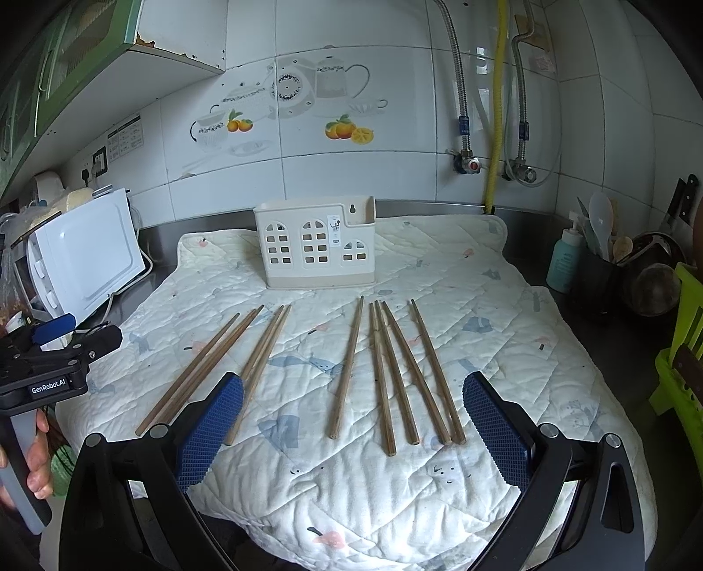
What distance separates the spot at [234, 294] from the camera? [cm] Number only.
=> 45.3
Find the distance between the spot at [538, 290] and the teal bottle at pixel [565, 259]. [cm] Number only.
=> 11.0
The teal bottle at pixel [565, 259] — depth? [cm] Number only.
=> 39.6
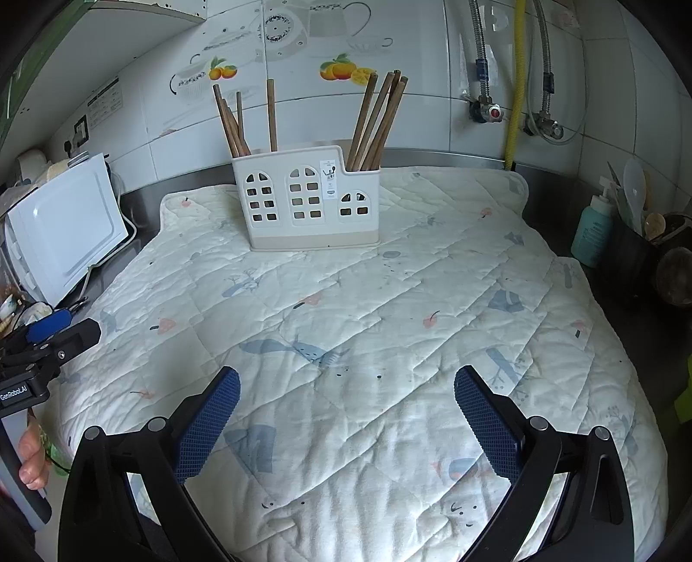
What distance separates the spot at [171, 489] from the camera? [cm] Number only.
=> 3.7
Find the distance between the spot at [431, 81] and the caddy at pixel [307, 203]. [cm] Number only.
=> 33.0
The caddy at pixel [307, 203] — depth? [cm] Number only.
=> 33.1
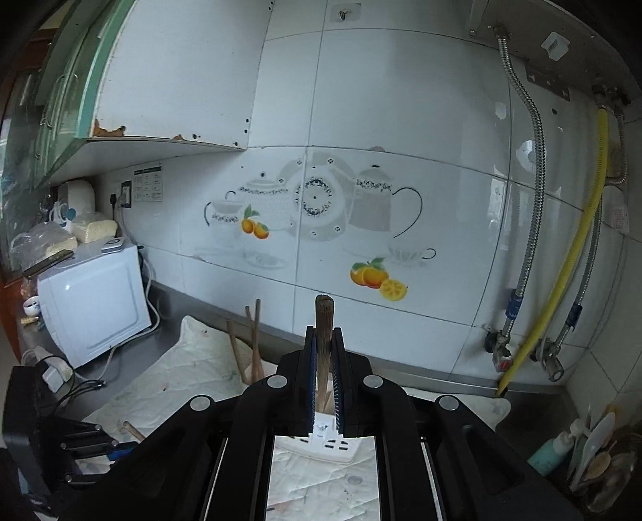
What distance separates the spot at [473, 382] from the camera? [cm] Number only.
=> 37.8
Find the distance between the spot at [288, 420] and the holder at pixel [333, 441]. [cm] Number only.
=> 31.7
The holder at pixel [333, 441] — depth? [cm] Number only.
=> 30.6
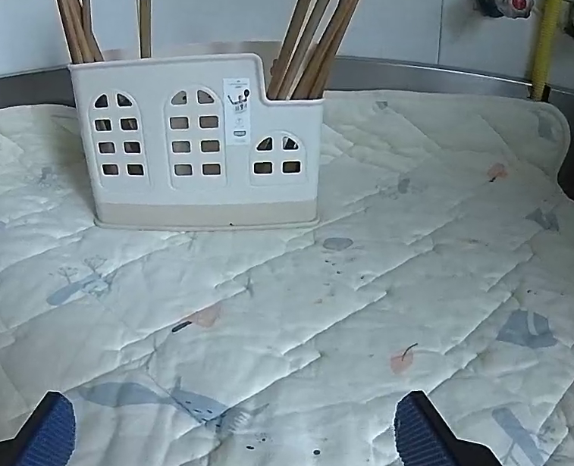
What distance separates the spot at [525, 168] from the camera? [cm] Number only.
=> 49.7
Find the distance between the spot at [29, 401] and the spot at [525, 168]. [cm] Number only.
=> 53.6
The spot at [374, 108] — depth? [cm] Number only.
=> 48.0
